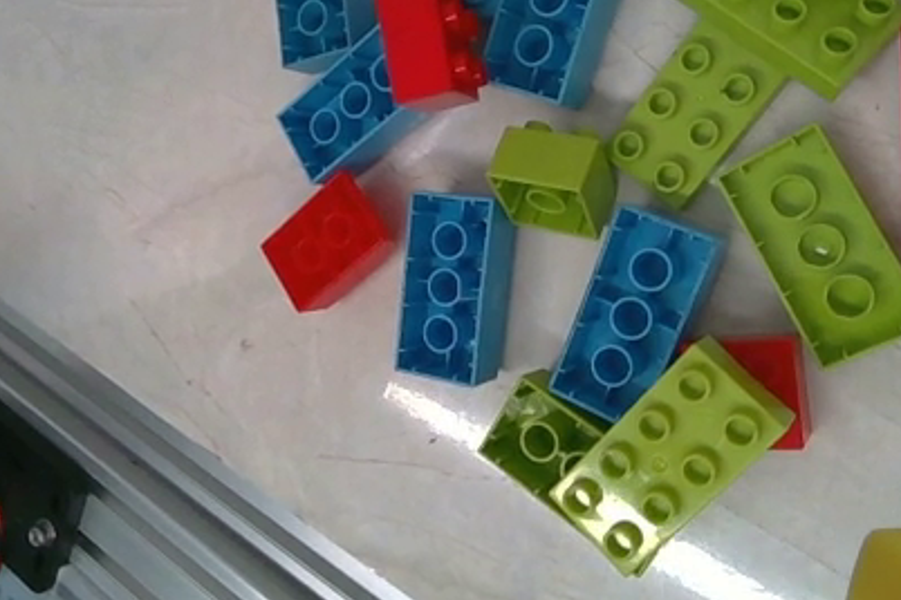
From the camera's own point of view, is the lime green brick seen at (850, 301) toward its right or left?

Right.

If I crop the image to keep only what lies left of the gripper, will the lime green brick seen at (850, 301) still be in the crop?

No.

